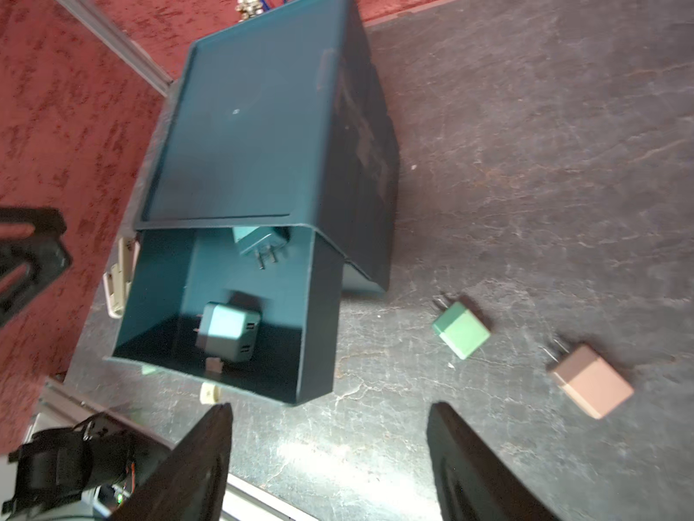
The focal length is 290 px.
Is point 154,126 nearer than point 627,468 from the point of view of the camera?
No

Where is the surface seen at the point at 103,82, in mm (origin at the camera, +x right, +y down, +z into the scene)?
(-578, -393, 640)

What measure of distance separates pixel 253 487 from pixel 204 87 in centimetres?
44.4

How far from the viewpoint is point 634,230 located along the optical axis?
31.8cm

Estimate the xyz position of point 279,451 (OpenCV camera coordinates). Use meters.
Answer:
(-0.088, 0.231, 0.377)

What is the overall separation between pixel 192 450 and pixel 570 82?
0.51 meters

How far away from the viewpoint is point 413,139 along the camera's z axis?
0.43 metres

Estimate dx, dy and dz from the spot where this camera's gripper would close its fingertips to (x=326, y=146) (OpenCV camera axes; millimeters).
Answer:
(-8, -124, 107)

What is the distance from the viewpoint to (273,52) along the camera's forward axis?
24.7 cm

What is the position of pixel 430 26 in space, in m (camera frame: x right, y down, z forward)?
(0.134, -0.353, 0.478)

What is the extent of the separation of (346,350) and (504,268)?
8.26 inches

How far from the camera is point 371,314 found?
0.39 m

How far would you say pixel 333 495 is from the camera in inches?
13.48

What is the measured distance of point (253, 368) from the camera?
0.25 meters

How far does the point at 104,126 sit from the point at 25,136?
0.500 feet

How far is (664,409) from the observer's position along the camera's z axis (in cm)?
27.7

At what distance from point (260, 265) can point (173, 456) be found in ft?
0.69

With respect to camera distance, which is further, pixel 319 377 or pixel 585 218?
pixel 585 218

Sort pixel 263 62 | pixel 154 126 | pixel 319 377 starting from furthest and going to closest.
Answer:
1. pixel 154 126
2. pixel 263 62
3. pixel 319 377

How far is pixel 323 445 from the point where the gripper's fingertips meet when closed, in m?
0.31

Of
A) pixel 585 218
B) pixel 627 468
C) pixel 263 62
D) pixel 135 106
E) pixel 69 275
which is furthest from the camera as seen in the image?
pixel 135 106

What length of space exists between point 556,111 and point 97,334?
0.85 metres

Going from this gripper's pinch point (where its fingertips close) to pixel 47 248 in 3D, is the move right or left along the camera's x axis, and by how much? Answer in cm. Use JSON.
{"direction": "left", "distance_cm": 12.8}

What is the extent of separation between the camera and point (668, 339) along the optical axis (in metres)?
0.29

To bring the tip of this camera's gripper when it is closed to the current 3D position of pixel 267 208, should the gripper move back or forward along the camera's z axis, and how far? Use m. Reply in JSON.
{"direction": "forward", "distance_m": 0.106}

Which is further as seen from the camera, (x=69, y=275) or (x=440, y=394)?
(x=69, y=275)

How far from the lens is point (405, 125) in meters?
0.45
